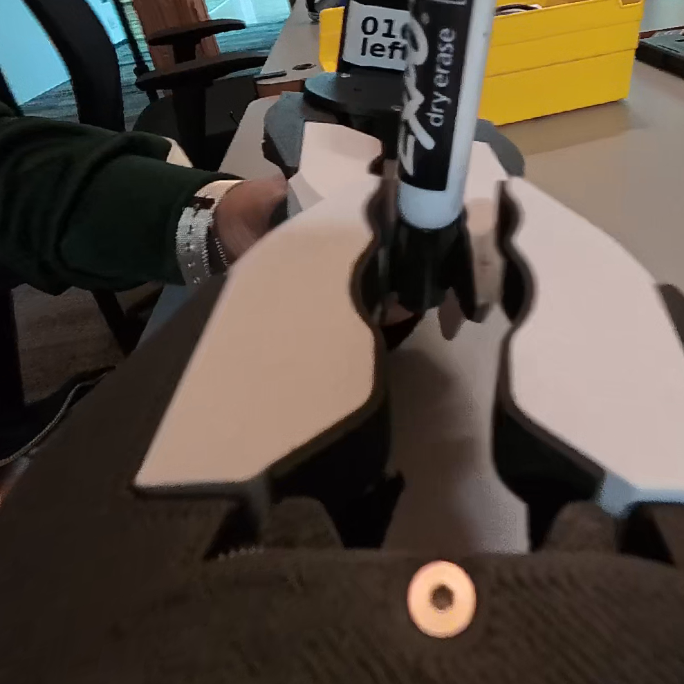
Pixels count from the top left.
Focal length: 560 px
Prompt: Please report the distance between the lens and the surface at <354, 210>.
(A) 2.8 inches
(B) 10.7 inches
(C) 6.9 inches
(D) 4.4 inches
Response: D

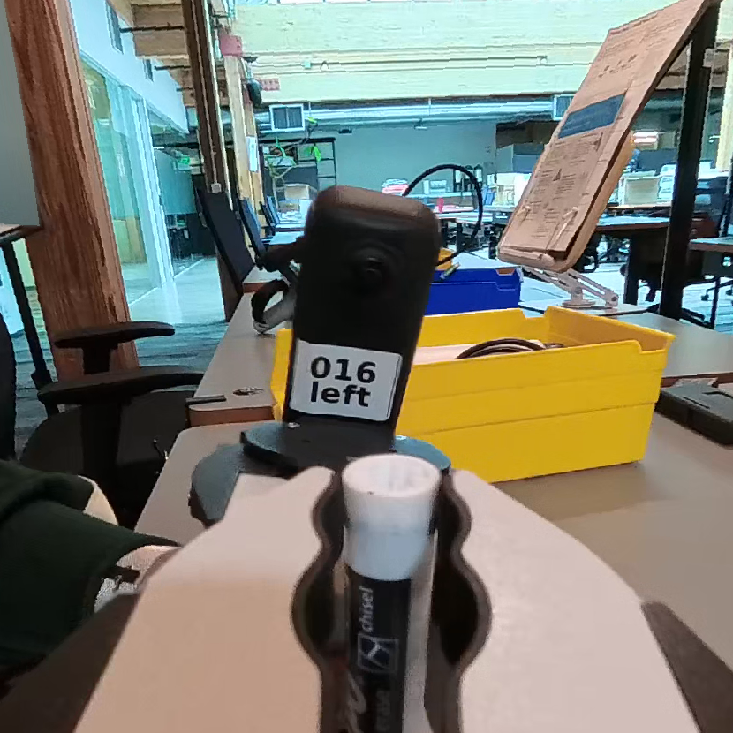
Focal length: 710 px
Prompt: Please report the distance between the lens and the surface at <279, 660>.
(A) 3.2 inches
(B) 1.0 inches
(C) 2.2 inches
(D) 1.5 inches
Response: A

